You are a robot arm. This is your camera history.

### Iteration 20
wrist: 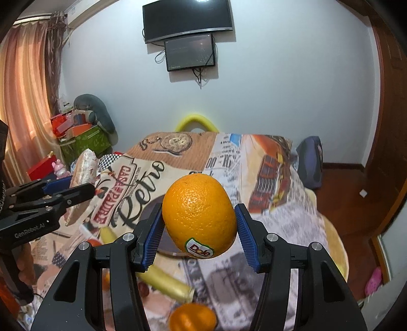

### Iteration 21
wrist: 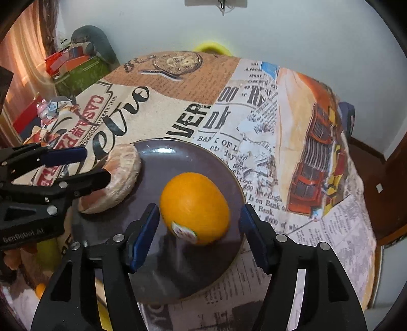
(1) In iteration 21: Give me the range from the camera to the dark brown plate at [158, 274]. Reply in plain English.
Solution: It's 11.3 centimetres away.
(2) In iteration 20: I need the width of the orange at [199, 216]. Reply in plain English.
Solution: Best guess: 4.6 centimetres.
